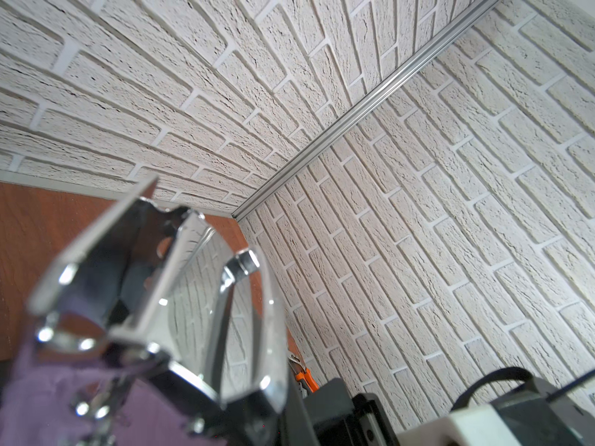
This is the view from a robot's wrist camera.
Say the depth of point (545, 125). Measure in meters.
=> It's roughly 0.619 m from the lens.
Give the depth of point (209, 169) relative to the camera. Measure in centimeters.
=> About 63.5 cm.
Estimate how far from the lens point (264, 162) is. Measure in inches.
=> Depth: 29.5 in.
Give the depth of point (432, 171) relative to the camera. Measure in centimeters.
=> Roughly 69.0 cm.
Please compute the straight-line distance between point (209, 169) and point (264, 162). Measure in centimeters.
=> Estimated: 17.7 cm.
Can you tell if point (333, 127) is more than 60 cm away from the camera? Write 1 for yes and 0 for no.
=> 1
